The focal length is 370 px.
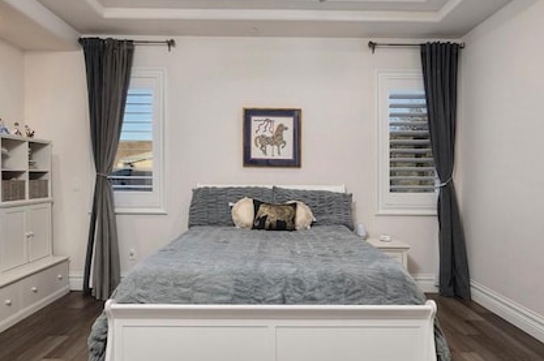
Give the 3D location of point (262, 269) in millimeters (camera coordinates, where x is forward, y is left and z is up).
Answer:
(1925, 44, -461)

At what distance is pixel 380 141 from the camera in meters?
4.03

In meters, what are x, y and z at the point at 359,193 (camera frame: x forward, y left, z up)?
(4.03, -0.96, -0.14)

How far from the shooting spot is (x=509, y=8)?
3.16m

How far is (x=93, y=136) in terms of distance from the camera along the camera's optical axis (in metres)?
3.90

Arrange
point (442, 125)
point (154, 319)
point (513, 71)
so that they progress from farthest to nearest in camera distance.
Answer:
point (442, 125) → point (513, 71) → point (154, 319)

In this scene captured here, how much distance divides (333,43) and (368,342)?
3.22 meters

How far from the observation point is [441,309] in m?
3.43

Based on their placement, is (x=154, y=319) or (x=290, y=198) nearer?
(x=154, y=319)

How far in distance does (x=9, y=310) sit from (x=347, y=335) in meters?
2.84

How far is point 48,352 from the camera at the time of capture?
2621mm

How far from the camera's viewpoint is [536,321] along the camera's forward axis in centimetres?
276

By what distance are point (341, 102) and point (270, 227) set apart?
5.46 feet

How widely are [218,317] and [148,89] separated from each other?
9.90ft

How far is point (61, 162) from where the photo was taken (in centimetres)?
410

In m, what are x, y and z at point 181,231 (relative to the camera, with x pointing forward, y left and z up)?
(4.04, 0.97, -0.55)

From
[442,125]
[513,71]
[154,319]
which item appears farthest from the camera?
[442,125]

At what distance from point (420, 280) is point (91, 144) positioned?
12.5 ft

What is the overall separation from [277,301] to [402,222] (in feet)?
8.62

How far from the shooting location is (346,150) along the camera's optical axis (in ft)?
13.3

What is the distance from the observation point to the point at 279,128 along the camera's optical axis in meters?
4.03

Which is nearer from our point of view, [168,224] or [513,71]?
[513,71]
